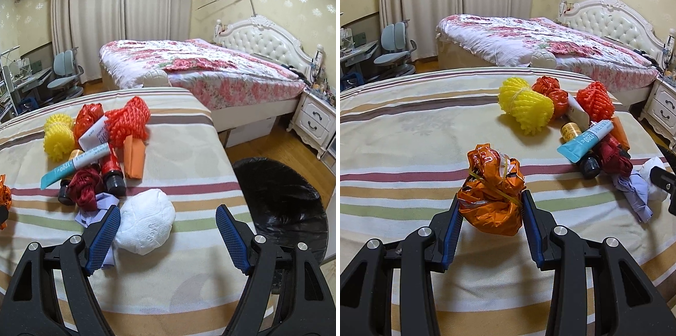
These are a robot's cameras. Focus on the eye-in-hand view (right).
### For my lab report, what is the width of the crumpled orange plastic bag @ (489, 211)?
3.8cm

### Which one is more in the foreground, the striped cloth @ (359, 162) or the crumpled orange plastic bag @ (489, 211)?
the crumpled orange plastic bag

